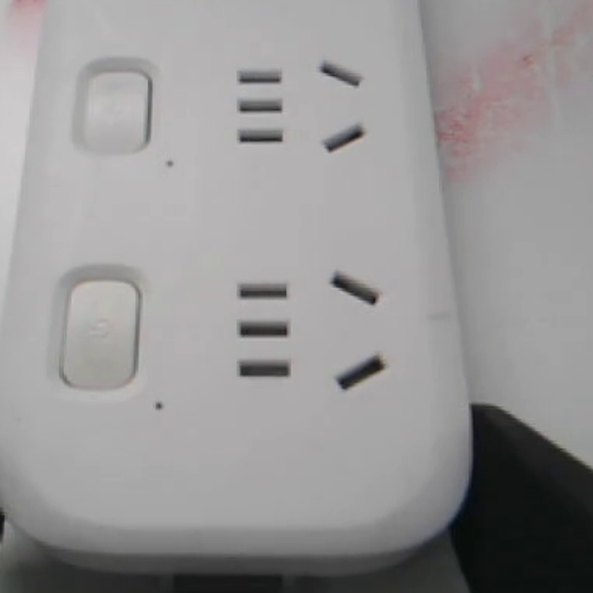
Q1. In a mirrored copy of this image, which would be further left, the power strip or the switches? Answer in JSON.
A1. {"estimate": "the power strip"}

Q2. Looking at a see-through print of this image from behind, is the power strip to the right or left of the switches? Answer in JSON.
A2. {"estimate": "left"}

